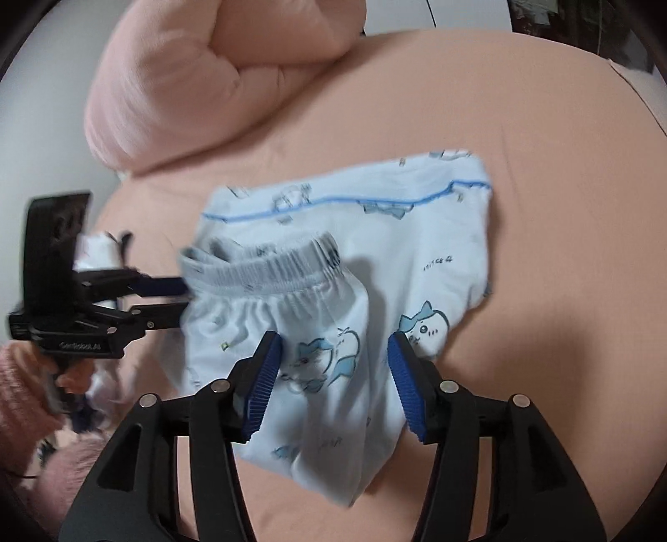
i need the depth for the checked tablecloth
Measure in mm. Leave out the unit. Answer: not in frame
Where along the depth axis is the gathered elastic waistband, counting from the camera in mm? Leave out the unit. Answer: 131
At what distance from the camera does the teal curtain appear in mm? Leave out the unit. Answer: no teal curtain visible
